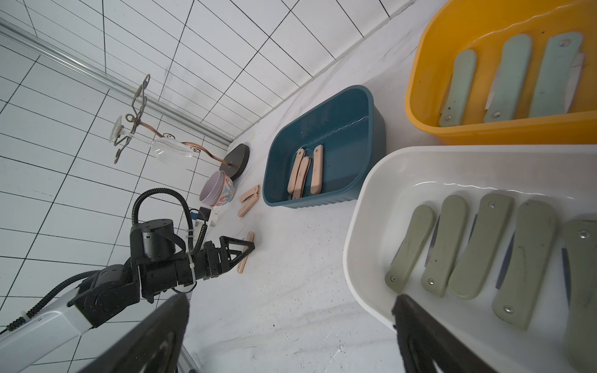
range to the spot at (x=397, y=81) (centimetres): 33.9
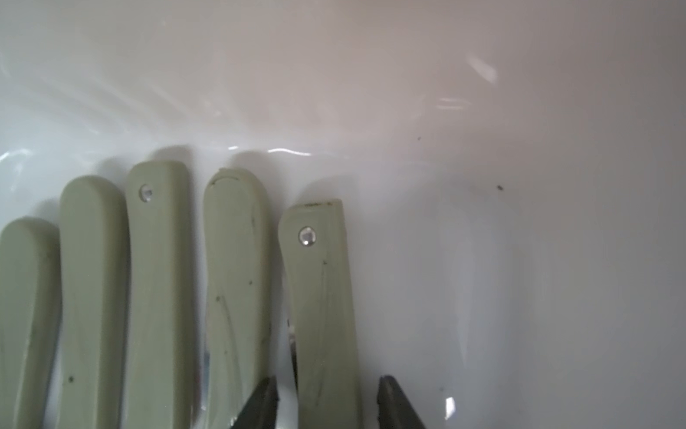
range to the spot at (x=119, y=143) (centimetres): 10.5
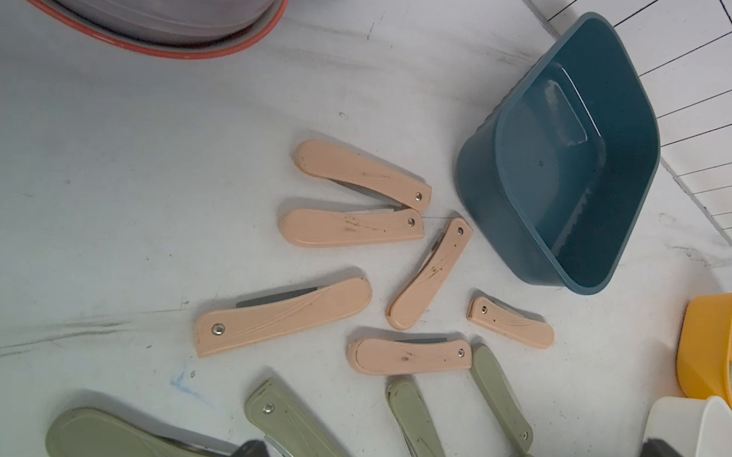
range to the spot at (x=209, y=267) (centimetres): 22.9
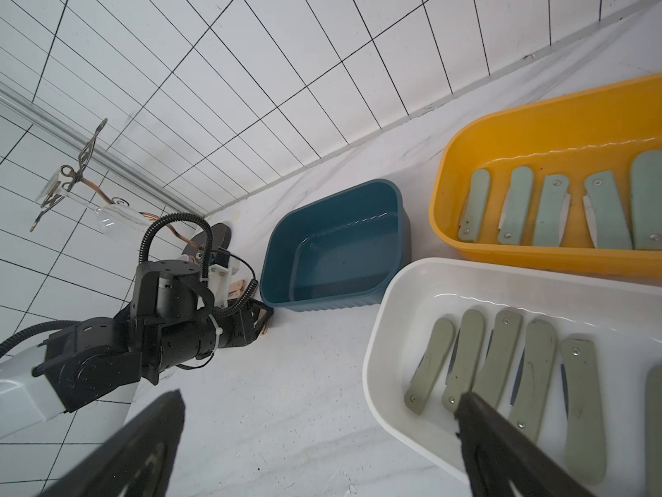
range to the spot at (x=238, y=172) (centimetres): 73.1
